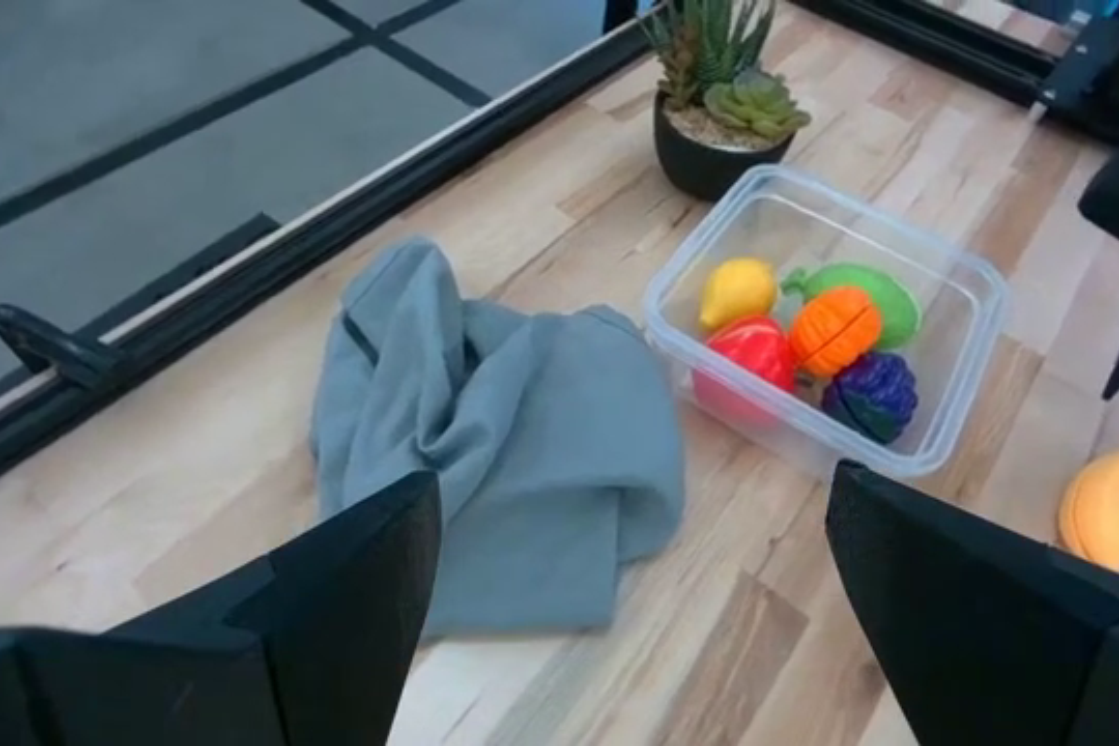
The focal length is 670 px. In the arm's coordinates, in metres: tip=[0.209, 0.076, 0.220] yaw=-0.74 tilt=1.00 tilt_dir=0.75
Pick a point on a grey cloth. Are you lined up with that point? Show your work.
Grey cloth: pixel (500, 396)
Going straight down, the gripper lands at: (523, 738)
Error right in the image ~ -0.022 m
Error up in the image ~ 0.131 m
Image right, in the arm's axes = (cos(yaw), sin(yaw)) = (cos(-0.74), sin(-0.74)) = (0.738, -0.674)
Image up, in the arm's axes = (-sin(yaw), cos(yaw)) = (0.674, 0.738)
Move = error right * image right + error up * image up = -0.022 * (0.738, -0.674) + 0.131 * (0.674, 0.738) = (0.072, 0.112) m
Goal = tip + move = (0.209, 0.076) + (0.072, 0.112) = (0.281, 0.188) m
Length of the move = sqrt(0.072**2 + 0.112**2) = 0.133 m
Lined up (within 0.02 m)? 0.133 >= 0.02, so no
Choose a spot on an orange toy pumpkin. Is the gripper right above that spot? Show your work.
Orange toy pumpkin: pixel (836, 328)
Going straight down, the gripper lands at: (523, 738)
Error right in the image ~ 0.158 m
Error up in the image ~ 0.193 m
Image right, in the arm's axes = (cos(yaw), sin(yaw)) = (cos(-0.74), sin(-0.74)) = (0.738, -0.674)
Image up, in the arm's axes = (-sin(yaw), cos(yaw)) = (0.674, 0.738)
Move = error right * image right + error up * image up = 0.158 * (0.738, -0.674) + 0.193 * (0.674, 0.738) = (0.247, 0.036) m
Goal = tip + move = (0.209, 0.076) + (0.247, 0.036) = (0.456, 0.112) m
Length of the move = sqrt(0.247**2 + 0.036**2) = 0.250 m
Lined up (within 0.02 m)? 0.250 >= 0.02, so no
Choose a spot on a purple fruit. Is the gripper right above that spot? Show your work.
Purple fruit: pixel (867, 400)
Going straight down, the gripper lands at: (523, 738)
Error right in the image ~ 0.173 m
Error up in the image ~ 0.157 m
Image right, in the arm's axes = (cos(yaw), sin(yaw)) = (cos(-0.74), sin(-0.74)) = (0.738, -0.674)
Image up, in the arm's axes = (-sin(yaw), cos(yaw)) = (0.674, 0.738)
Move = error right * image right + error up * image up = 0.173 * (0.738, -0.674) + 0.157 * (0.674, 0.738) = (0.233, -0.001) m
Goal = tip + move = (0.209, 0.076) + (0.233, -0.001) = (0.442, 0.075) m
Length of the move = sqrt(0.233**2 + (-0.001)**2) = 0.233 m
Lined up (within 0.02 m)? 0.233 >= 0.02, so no
